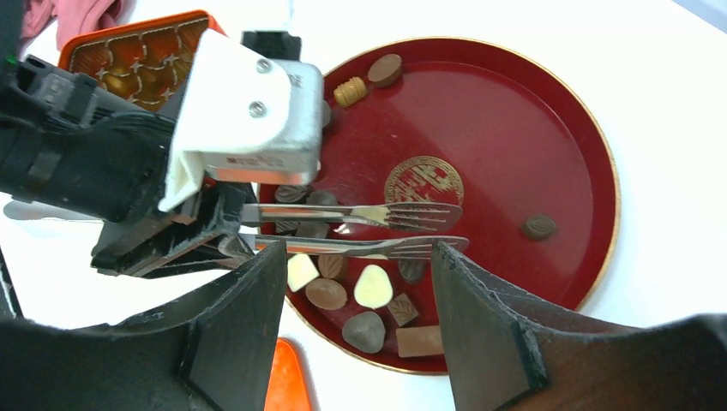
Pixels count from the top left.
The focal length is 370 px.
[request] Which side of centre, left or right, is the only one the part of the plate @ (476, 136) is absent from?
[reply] Left.
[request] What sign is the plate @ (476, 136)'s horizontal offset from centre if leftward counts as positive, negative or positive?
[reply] Negative.
